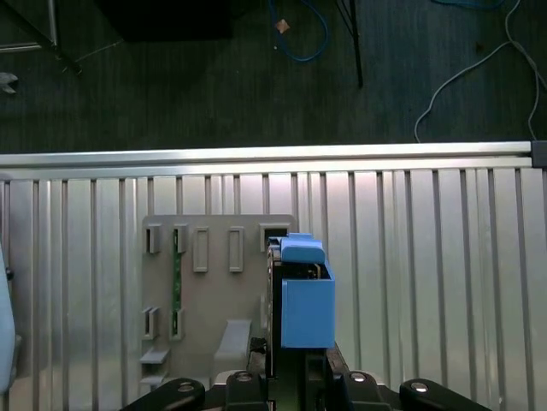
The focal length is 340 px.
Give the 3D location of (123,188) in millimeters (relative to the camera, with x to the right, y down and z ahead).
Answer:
(-207, -28, 464)

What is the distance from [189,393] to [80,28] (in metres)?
1.58

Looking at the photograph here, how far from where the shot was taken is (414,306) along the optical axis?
0.46 metres

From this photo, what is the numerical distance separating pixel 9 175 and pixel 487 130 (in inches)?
59.28

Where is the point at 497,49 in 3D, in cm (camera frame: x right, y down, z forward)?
(89.5, -63.9, 133.6)

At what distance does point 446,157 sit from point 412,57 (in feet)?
3.41

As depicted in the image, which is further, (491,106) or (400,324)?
(491,106)

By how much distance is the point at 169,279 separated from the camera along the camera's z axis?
448 millimetres

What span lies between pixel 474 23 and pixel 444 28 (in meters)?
0.13

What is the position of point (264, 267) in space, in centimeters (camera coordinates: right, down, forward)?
(-1.2, 7.7, 45.2)

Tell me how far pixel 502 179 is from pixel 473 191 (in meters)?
0.05

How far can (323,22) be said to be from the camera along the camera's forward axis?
130.8 centimetres

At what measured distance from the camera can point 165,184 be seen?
1.513 ft

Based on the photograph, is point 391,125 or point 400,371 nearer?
point 400,371

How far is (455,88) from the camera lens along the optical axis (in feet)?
4.34

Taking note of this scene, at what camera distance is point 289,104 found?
1.29 meters

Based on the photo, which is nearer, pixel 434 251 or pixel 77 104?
pixel 434 251

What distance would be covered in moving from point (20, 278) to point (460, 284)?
60.3cm

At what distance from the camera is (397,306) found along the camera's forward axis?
46.2 cm

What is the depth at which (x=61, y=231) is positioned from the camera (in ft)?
1.50

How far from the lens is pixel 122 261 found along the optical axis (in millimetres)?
457
